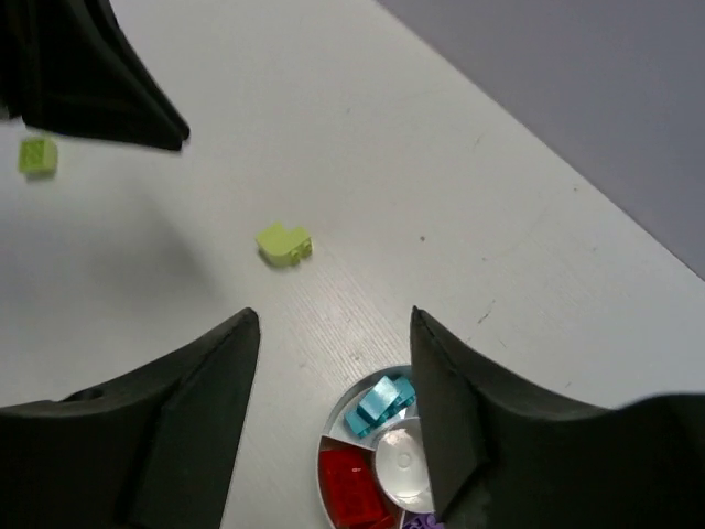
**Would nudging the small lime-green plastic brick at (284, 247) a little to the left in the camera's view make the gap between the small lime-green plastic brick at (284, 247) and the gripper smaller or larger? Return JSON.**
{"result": "larger"}

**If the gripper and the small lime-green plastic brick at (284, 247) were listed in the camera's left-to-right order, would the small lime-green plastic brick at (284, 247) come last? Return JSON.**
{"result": "no"}

